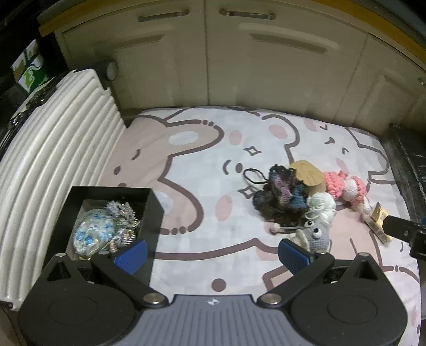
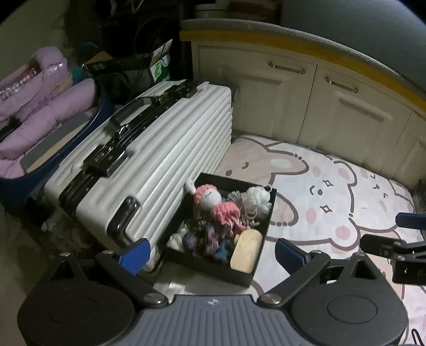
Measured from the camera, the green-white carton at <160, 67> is 50.2cm away.
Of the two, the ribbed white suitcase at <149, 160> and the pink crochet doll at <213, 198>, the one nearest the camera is the ribbed white suitcase.
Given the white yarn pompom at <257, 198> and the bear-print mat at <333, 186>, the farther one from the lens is the bear-print mat.
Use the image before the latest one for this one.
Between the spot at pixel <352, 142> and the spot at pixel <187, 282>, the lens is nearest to the spot at pixel <187, 282>.
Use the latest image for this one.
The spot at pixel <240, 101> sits 58.4cm from the camera.
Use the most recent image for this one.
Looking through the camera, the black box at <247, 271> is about 30.9cm away.
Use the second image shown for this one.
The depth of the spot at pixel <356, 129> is 48.3cm.
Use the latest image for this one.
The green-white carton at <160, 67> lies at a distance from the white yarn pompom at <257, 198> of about 48.3cm.
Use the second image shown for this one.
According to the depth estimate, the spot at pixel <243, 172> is 53.7cm from the camera.
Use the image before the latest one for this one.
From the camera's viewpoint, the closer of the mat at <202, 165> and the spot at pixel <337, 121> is the mat at <202, 165>.
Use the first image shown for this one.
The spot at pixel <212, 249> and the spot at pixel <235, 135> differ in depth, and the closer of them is the spot at pixel <212, 249>.
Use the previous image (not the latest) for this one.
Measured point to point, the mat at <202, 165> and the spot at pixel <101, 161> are 22.7cm apart.
